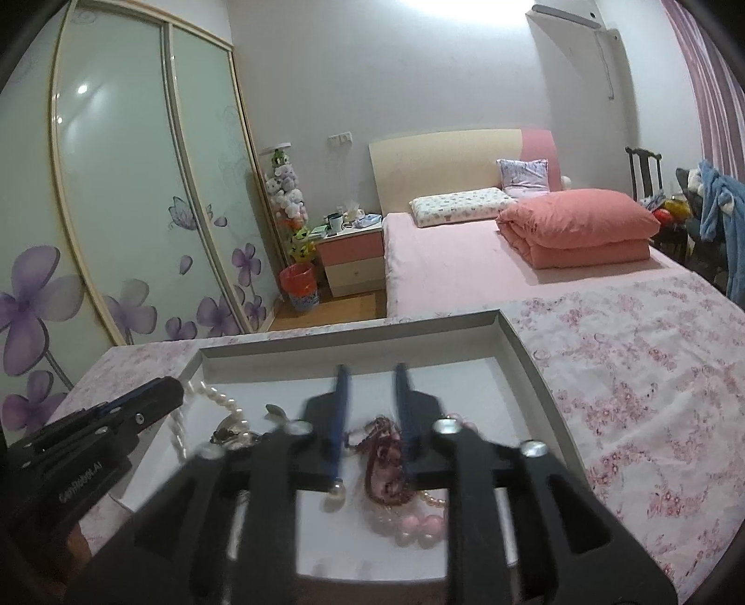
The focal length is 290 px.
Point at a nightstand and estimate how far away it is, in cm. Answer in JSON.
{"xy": [350, 255], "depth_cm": 194.6}
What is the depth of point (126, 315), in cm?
79.7
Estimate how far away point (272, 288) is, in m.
2.089
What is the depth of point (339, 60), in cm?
155.8
